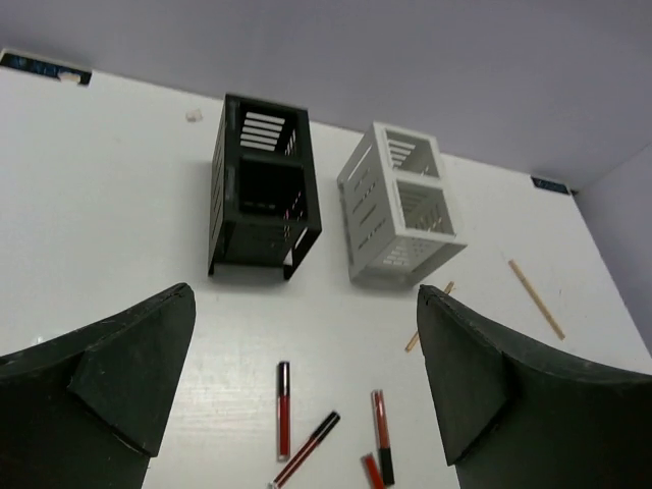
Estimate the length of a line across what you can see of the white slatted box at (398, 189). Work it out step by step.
True size ≈ 23.4 cm
Edge pixels: (390, 126), (411, 284)
Size in pixels = √((411 − 390)² + (284 − 126)²) = 159 px
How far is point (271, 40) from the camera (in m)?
0.58
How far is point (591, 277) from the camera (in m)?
0.78
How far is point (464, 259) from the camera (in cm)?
67.7
